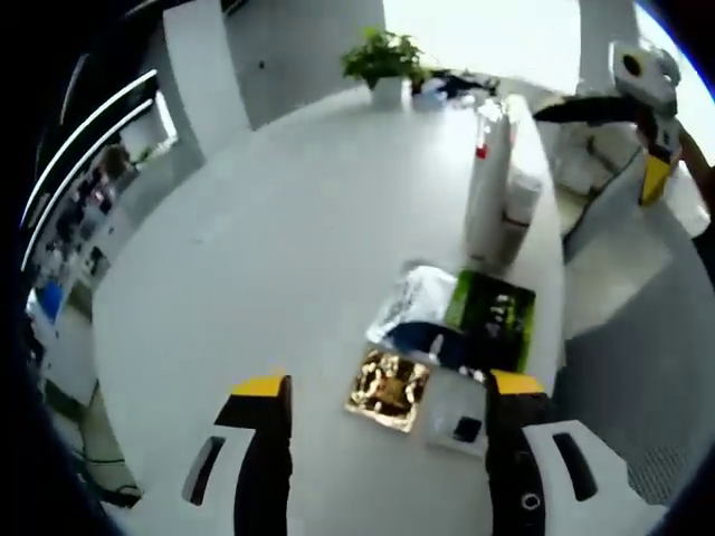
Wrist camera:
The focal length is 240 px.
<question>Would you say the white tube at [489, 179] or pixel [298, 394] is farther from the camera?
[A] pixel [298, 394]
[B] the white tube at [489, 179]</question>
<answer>[A]</answer>
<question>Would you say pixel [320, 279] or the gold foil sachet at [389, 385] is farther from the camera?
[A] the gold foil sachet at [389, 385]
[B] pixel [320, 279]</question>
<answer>[B]</answer>
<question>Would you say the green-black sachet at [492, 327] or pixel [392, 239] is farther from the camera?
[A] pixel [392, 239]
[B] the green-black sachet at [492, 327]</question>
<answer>[A]</answer>
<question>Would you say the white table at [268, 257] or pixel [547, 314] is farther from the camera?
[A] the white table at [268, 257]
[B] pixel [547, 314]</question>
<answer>[A]</answer>
